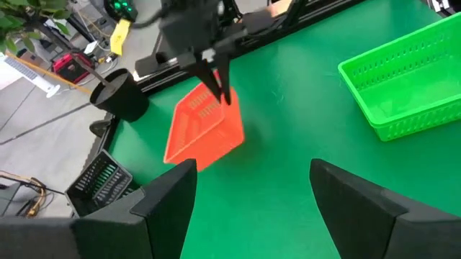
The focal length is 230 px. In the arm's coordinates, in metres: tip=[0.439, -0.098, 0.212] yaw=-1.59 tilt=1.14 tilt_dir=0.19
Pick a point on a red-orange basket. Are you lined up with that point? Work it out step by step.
Red-orange basket: pixel (207, 134)
Where the gripper would land if lowered straight down: below the picture
Gap right in the picture ≈ -0.097 m
Gap up in the picture ≈ 0.147 m
Picture right, in the arm's axes = (cos(yaw), sin(yaw)) = (cos(-1.59), sin(-1.59)) = (-0.019, -1.000)
Picture up, in the arm's axes = (-sin(yaw), cos(yaw)) = (1.000, -0.019)
Move = gap right × picture right + gap up × picture up = -0.097 × (-0.019, -1.000) + 0.147 × (1.000, -0.019) = (0.149, 0.094) m
Goal = tip + move = (0.439, -0.098) + (0.149, 0.094) = (0.588, -0.004) m
Length of the move = √(0.149² + 0.094²) = 0.176 m
Lined up (within 0.02 m)? 0.176 ≥ 0.02, so no
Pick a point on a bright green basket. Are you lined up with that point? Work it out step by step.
Bright green basket: pixel (402, 78)
Where the gripper would land if lowered straight down: below the picture
Gap right in the picture ≈ 0.170 m
Gap up in the picture ≈ 0.221 m
Picture right, in the arm's axes = (cos(yaw), sin(yaw)) = (cos(-1.59), sin(-1.59)) = (-0.019, -1.000)
Picture up, in the arm's axes = (-sin(yaw), cos(yaw)) = (1.000, -0.019)
Move = gap right × picture right + gap up × picture up = 0.170 × (-0.019, -1.000) + 0.221 × (1.000, -0.019) = (0.218, -0.174) m
Goal = tip + move = (0.439, -0.098) + (0.218, -0.174) = (0.657, -0.272) m
Length of the move = √(0.218² + (-0.174)²) = 0.279 m
Lined up (within 0.02 m)? 0.279 ≥ 0.02, so no
